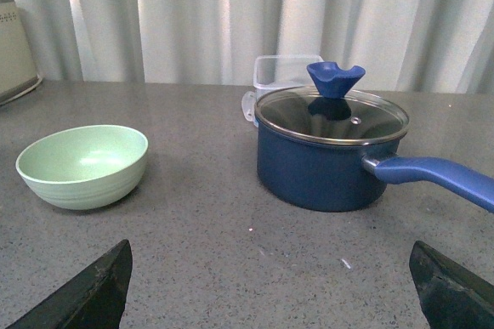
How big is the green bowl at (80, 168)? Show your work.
Actual size ≈ 11.6 cm
Opposite edges: (24, 180), (144, 156)
Size in pixels = √((144 - 24)² + (180 - 156)²) = 122 px
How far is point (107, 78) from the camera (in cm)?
79.5
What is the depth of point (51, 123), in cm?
58.3
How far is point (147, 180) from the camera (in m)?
0.422
